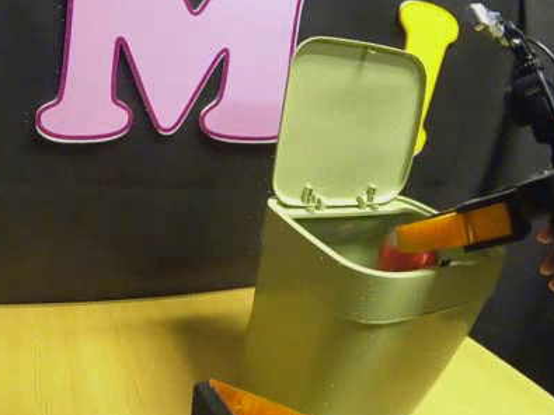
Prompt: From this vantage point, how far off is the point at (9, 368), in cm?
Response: I'd estimate 46.7 centimetres.

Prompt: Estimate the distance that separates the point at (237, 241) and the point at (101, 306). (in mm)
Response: Straight line: 246 millimetres.

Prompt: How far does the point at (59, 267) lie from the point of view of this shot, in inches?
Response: It's roughly 22.4 inches from the lens.

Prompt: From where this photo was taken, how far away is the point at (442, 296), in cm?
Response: I'd estimate 37.1 centimetres.

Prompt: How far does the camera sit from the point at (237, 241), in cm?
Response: It's about 69.9 centimetres away.

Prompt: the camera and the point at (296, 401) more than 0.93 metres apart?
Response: No.

